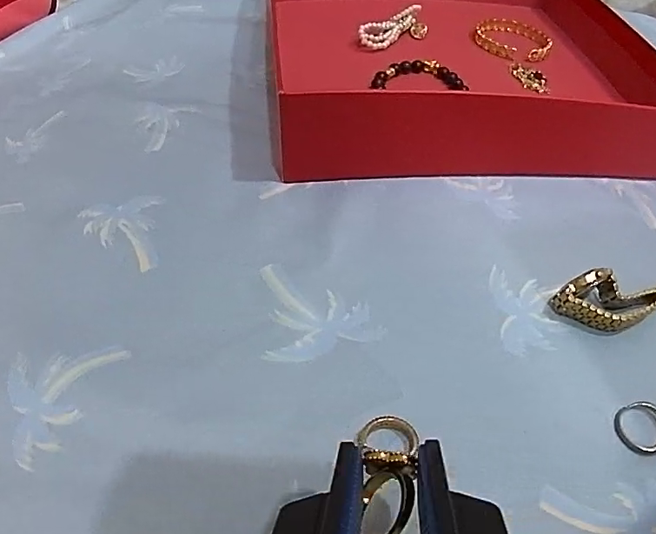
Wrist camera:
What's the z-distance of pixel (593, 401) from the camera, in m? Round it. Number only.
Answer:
0.16
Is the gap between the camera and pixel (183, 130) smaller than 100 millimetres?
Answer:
no
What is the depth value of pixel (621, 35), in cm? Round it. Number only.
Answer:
31
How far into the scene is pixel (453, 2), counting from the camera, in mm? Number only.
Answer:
407
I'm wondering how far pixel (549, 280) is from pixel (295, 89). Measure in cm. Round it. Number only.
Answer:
19
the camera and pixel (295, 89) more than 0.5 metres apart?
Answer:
no
